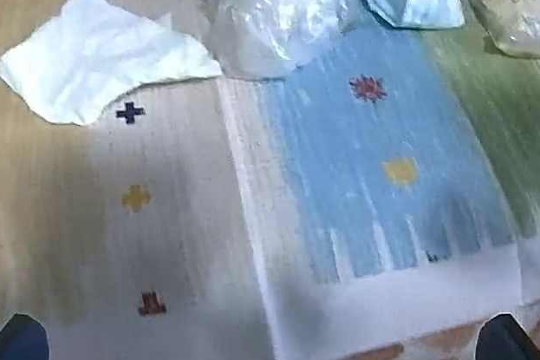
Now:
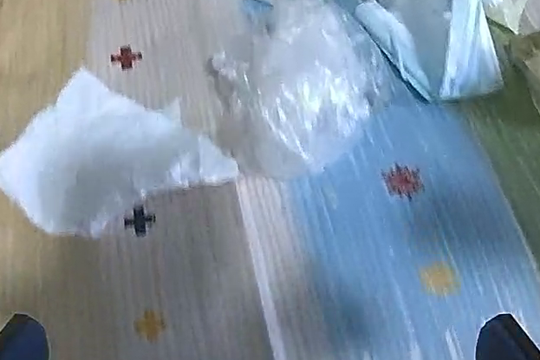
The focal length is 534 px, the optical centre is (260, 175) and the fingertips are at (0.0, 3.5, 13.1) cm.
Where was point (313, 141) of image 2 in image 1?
[287, 43]
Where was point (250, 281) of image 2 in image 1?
[228, 164]
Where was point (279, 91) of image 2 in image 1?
out of view
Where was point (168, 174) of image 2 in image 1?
[159, 66]
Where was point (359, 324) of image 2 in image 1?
[326, 204]
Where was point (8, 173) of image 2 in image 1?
[12, 68]
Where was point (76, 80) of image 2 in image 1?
out of view
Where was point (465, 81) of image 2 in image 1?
[427, 12]
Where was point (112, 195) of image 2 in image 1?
[107, 85]
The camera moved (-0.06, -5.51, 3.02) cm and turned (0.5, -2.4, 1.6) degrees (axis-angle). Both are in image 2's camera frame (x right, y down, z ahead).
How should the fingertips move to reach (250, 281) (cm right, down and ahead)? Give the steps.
Match in image 1: (228, 164)
Lens distortion: small
With the camera's turn undone = (228, 164) rotated by (-0.5, 2.4, -1.6) degrees = (250, 169)
Disparity in y = 169 - 281 = -112 px
Pixels from centre = 169 - 175 = -6 px
Depth = (focal length * move down - pixels from centre * move ahead) / disparity = (534 * (-5.51) - (-6) * 3.02) / (-112) = (-2942.34 - (-18.12)) / (-112) = -2924.22 / (-112) = 26.1 cm
Right of the camera = (x - centre x) * depth / focal length = (250 - 260) * 26.1 / 534 = -0.5 cm
Down from the camera = (y - centre y) * depth / focal length = (281 - 175) * 26.1 / 534 = 5.2 cm
From the fingertips = (right, down, depth) - fingertips = (-0.5, 5.2, 26.1) - (0.0, 3.5, 13.1) = (-0.5, 1.7, 13.0) cm
If I closed now, would that point be between the fingertips? no
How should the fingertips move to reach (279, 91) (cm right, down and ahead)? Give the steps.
Match in image 1: out of view, so can't triangulate
Depth by eye ~ 25.1 cm
Right of the camera = (x - centre x) * depth / focal length = (279 - 260) * 25.1 / 534 = 0.9 cm
Down from the camera = (y - centre y) * depth / focal length = (91 - 175) * 25.1 / 534 = -3.9 cm
From the fingertips = (right, down, depth) - fingertips = (0.9, -3.9, 25.1) - (0.0, 3.5, 13.1) = (0.9, -7.4, 12.0) cm
If I closed now, would that point be between the fingertips? no
